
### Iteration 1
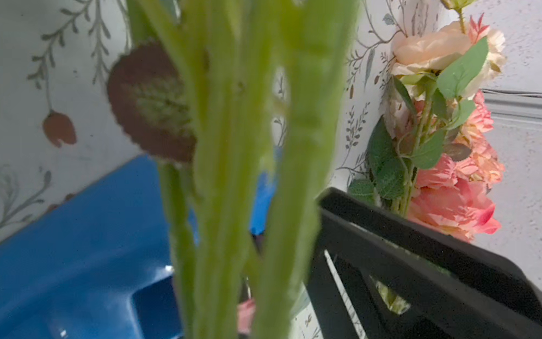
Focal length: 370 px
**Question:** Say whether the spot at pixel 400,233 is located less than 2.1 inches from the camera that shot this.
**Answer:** No


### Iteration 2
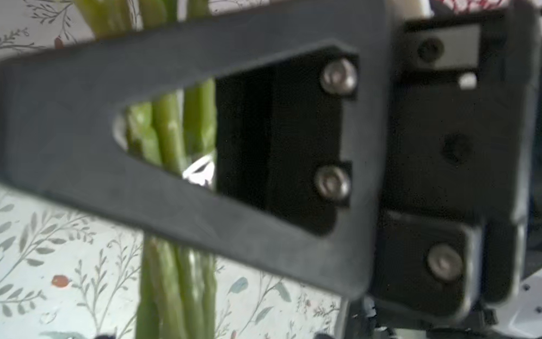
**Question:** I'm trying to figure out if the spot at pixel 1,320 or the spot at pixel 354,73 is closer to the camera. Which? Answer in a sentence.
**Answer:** Between the spot at pixel 1,320 and the spot at pixel 354,73, the one that comes first in depth is the spot at pixel 354,73.

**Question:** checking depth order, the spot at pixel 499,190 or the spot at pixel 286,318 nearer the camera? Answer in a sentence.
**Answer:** Looking at the spot at pixel 499,190 and the spot at pixel 286,318, the camera sits closer to the spot at pixel 499,190.

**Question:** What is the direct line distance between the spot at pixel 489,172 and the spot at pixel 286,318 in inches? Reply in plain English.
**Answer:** Straight-line distance, the spot at pixel 489,172 to the spot at pixel 286,318: 12.2 inches.


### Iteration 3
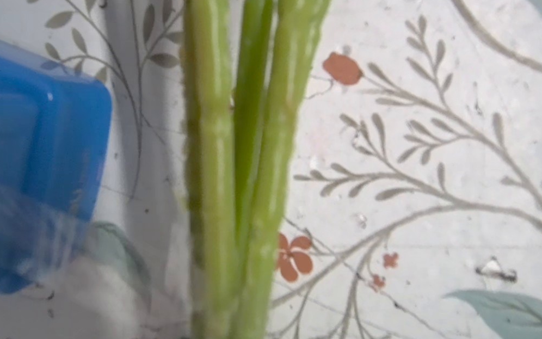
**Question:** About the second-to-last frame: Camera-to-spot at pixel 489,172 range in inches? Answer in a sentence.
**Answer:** Along the camera's viewing axis, the spot at pixel 489,172 is 3.2 inches out.


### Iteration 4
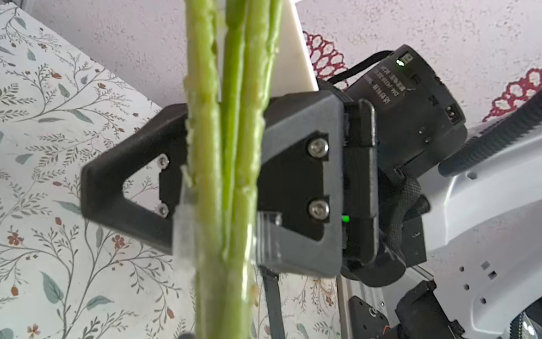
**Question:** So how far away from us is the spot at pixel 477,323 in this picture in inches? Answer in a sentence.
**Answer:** Looking through the camera, the spot at pixel 477,323 is about 16.6 inches away.

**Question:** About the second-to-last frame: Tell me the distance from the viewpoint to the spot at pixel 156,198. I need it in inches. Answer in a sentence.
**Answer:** Judging by eye, the spot at pixel 156,198 is 4.0 inches from the camera.

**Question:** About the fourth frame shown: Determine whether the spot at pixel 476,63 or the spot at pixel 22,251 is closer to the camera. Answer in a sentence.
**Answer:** When the spot at pixel 476,63 and the spot at pixel 22,251 are compared by distance to the camera, the closer is the spot at pixel 22,251.

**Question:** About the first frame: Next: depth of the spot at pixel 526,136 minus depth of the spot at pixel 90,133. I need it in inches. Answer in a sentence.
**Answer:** The spot at pixel 526,136 is farther from the camera than the spot at pixel 90,133 by 23.0 inches.

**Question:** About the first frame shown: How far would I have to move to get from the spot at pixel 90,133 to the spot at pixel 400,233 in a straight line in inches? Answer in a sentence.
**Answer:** Taking depth into account, the spot at pixel 90,133 and the spot at pixel 400,233 are 4.1 inches apart.

